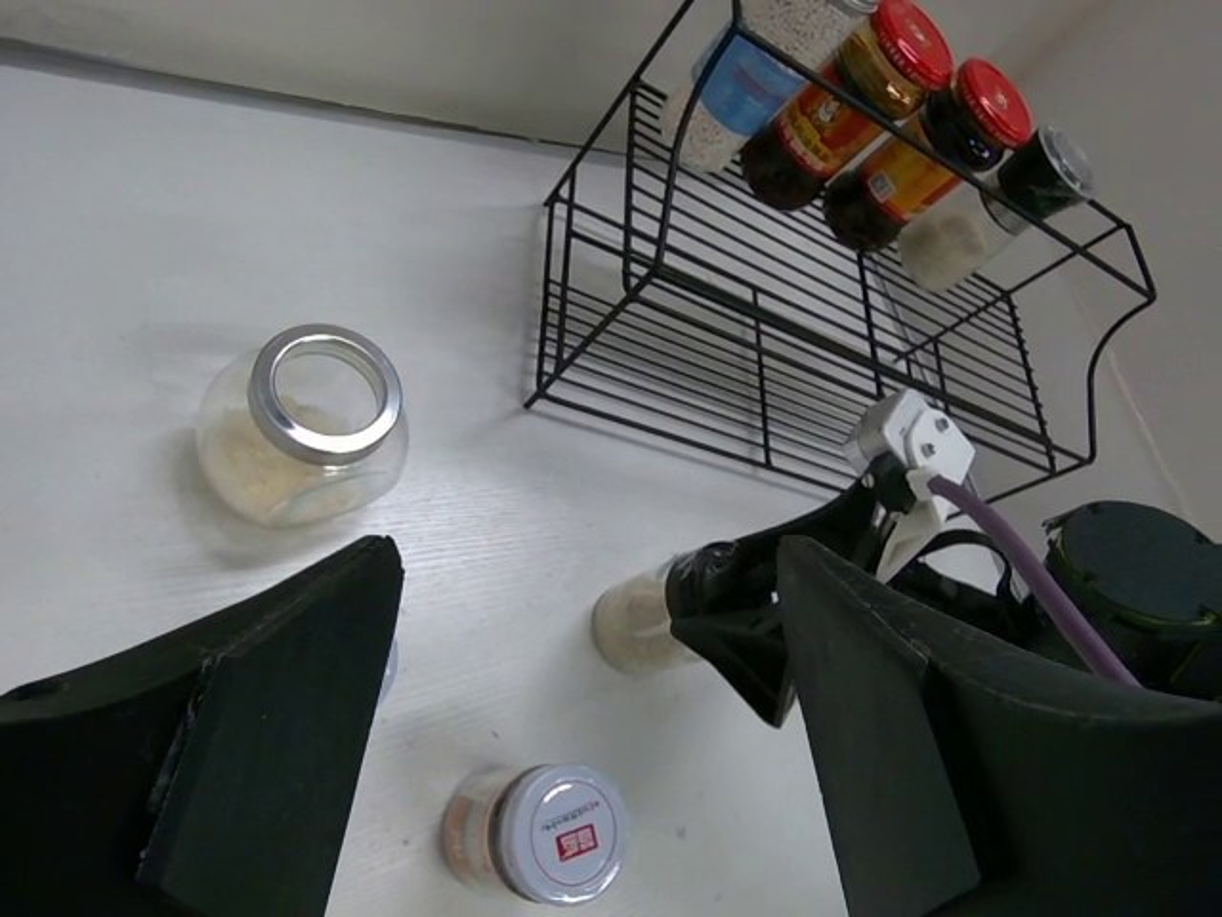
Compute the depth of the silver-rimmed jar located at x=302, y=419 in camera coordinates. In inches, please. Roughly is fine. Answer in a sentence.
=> In camera coordinates, the silver-rimmed jar located at x=302, y=419 has a depth of 14 in.
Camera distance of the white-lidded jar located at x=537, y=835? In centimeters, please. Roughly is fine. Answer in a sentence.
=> The camera sees the white-lidded jar located at x=537, y=835 at a depth of 33 cm.
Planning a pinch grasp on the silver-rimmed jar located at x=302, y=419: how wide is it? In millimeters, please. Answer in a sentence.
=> Measured across, the silver-rimmed jar located at x=302, y=419 comes to 105 mm.
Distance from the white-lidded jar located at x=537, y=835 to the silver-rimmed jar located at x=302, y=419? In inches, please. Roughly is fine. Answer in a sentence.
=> In the real scene, the silver-rimmed jar located at x=302, y=419 and the white-lidded jar located at x=537, y=835 are separated by 9 in, point to point.
